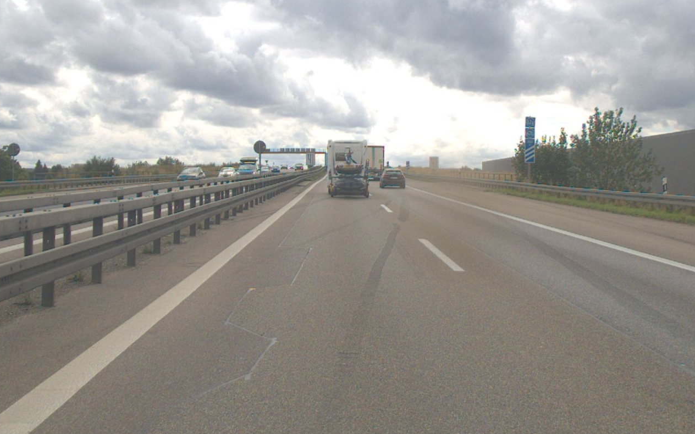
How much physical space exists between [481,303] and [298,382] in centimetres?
400

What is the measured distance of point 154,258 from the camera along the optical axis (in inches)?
580

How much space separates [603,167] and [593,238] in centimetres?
4458

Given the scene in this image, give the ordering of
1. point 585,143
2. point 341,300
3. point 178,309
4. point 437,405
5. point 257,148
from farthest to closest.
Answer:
point 585,143, point 257,148, point 341,300, point 178,309, point 437,405

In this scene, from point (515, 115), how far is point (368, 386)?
53452mm

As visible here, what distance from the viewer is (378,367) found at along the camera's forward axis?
688cm

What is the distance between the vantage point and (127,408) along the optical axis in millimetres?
5646

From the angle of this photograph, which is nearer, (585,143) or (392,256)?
(392,256)

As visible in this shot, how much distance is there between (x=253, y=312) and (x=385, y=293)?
6.96 feet

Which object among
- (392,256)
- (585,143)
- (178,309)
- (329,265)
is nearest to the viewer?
(178,309)

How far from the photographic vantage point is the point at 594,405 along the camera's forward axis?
577 cm

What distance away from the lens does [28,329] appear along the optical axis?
8.29 m

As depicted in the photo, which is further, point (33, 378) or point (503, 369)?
point (503, 369)

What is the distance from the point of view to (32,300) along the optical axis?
31.9ft

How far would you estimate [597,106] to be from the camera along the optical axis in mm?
60961

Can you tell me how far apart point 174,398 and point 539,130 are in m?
53.9

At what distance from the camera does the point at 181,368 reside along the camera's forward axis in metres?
6.82

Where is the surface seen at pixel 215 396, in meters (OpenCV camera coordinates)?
(-0.88, 1.13, 5.96)

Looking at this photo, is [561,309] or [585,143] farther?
[585,143]

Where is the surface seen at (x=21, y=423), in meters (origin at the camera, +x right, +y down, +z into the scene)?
(-1.93, 1.17, 5.33)

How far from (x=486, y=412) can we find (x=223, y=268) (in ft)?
27.3

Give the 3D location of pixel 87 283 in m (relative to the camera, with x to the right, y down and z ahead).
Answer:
(-3.34, 0.82, 11.49)

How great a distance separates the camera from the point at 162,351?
7.37 m
